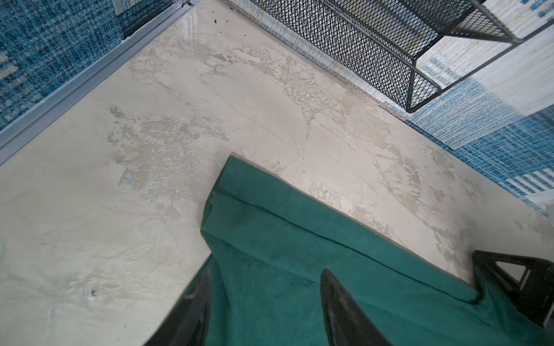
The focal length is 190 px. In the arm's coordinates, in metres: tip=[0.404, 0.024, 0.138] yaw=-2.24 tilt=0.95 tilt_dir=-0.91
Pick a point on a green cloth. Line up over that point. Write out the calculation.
Green cloth: at (274, 236)
Spot straight below the gripper: (227, 273)
Offset right in the image ≈ 0.050 m
Offset up in the image ≈ 0.035 m
Image right, in the arm's axes = (cos(yaw), sin(yaw)) = (cos(-2.24), sin(-2.24)) = (-0.620, -0.784)
Image up, in the arm's axes = (-sin(yaw), cos(yaw)) = (0.784, -0.620)
Move = offset right × image right + offset up × image up = 0.050 × (-0.620, -0.784) + 0.035 × (0.784, -0.620) = (-0.004, -0.061) m
Goal = tip + move = (0.404, 0.024) + (-0.004, -0.061) = (0.400, -0.037) m
Distance to move = √((-0.004)² + (-0.061)²) = 0.061 m
Lined up already (within 0.02 m)? 0.061 ≥ 0.02, so no
